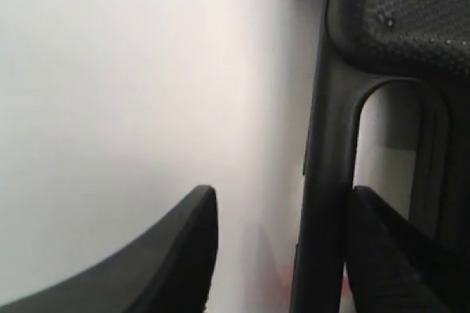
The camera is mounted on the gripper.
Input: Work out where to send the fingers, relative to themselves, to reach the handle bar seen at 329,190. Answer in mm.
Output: Right: 13 mm / up: 13 mm / forward: 5 mm.
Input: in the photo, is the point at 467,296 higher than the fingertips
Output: No.
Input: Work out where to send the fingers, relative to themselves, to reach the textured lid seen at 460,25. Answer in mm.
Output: Right: 40 mm / up: 59 mm / back: 1 mm.
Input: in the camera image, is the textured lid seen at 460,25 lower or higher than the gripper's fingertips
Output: Higher.
